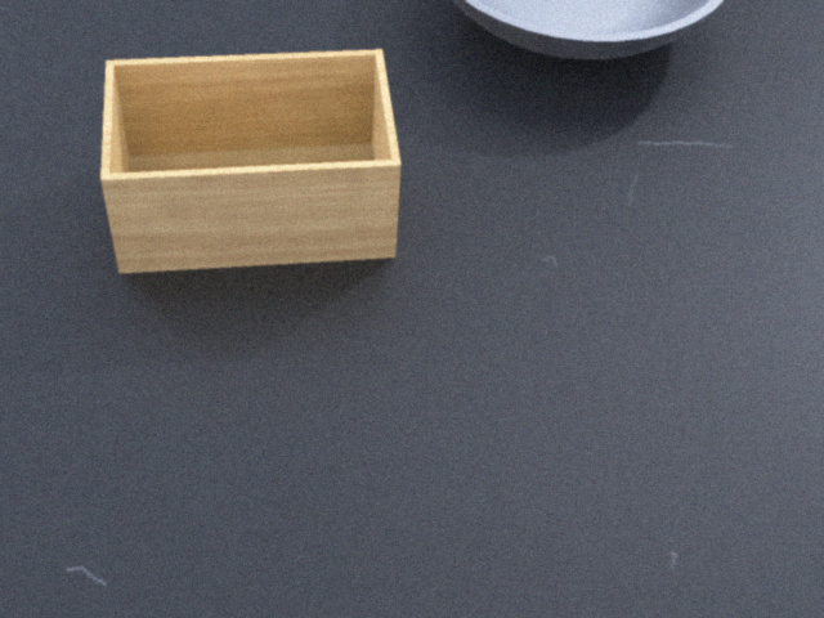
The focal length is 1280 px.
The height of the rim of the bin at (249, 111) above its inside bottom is 1.2 in.
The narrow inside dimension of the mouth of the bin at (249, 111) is 1.5 in.
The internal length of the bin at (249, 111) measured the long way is 2.6 in.
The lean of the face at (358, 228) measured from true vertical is 0°.
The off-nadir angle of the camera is 39°.
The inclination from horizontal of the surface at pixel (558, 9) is 0°.
